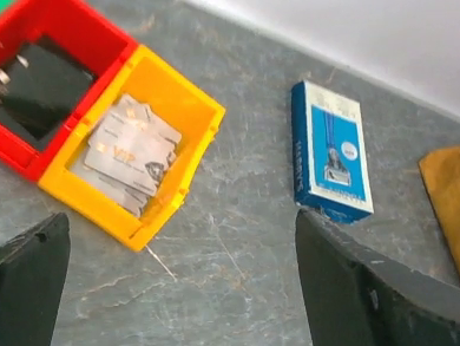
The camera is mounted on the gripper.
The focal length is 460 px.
Question for the scene: gripper goes 77 centimeters ahead in its facing direction — is the orange bin at (148, 77) still beyond it? Reply YES or NO.
NO.

Lateral offset direction of the orange bin at (148, 77) relative to the TCP: left or right?
Left.

